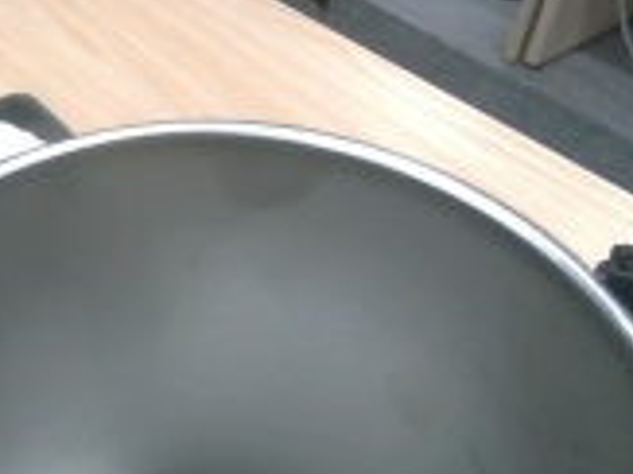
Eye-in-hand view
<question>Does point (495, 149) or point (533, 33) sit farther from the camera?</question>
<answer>point (533, 33)</answer>
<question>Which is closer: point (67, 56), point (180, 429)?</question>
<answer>point (180, 429)</answer>
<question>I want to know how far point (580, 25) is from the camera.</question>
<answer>1791 mm</answer>
